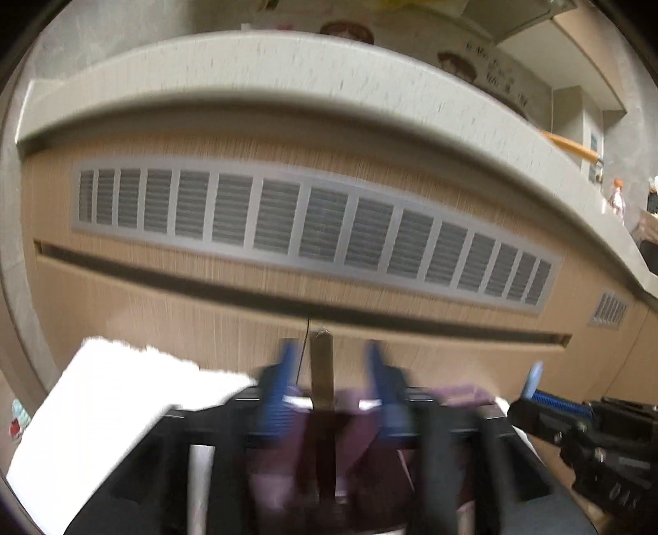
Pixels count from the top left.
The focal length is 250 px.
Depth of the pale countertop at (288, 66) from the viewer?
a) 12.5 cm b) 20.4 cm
a)
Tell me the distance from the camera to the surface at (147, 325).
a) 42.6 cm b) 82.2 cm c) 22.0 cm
c)
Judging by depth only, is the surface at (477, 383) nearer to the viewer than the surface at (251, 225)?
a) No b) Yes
a)
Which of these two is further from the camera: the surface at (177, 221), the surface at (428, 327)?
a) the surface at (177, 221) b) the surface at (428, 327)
b)
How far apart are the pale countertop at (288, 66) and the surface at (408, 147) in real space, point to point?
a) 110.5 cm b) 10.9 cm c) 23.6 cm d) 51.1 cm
b)
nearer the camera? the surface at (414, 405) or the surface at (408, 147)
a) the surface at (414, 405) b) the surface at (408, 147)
a)
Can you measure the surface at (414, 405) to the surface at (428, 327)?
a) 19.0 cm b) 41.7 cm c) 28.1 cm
a)
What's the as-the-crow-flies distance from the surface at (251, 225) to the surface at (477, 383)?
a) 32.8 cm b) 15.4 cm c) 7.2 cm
a)
